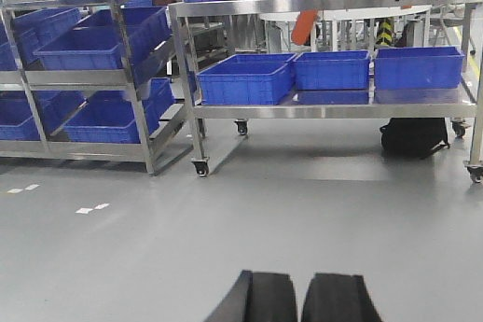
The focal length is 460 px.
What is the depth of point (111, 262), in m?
1.772
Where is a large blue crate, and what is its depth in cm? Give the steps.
Pixel: (408, 67)
Edge pixels: (375, 68), (460, 67)
Size in pixels = sqrt((460 - 375)^2 + (68 - 67)^2) = 85 px
Actual size: about 42.2 cm
Depth = focal length * actual size / size in pixels = 460 * 42.2 / 85 = 228.4 cm
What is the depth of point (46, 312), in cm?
153.5
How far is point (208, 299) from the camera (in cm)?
153.6
